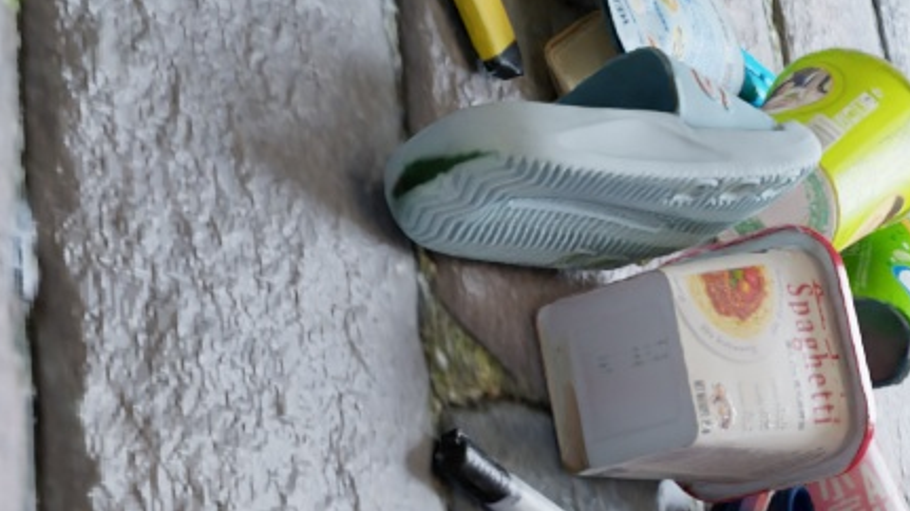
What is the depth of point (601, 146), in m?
0.79
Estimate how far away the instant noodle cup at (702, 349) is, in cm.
85.6
